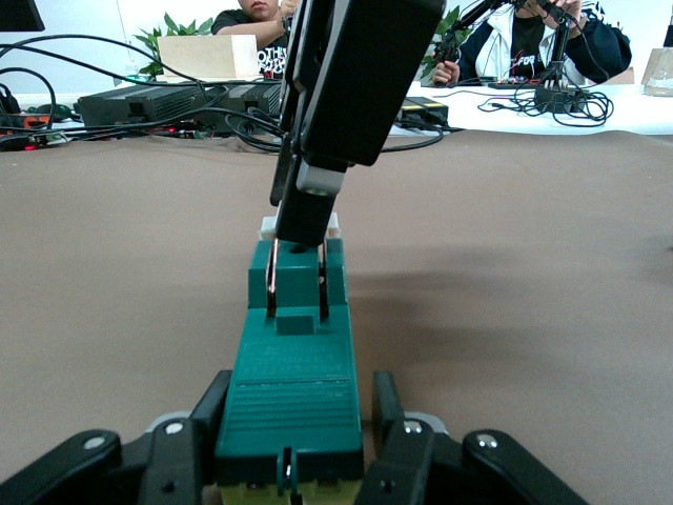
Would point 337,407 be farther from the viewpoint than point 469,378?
Nope
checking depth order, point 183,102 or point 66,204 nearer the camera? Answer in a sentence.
Between point 183,102 and point 66,204, the lens is nearest to point 66,204.
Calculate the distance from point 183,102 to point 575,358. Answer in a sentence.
The real-world distance between point 183,102 and point 575,358 is approximately 715 millimetres.
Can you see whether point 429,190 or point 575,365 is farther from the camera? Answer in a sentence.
Between point 429,190 and point 575,365, the one lying at greater depth is point 429,190.
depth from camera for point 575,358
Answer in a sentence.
The distance from the camera to point 575,358 is 189 millimetres.
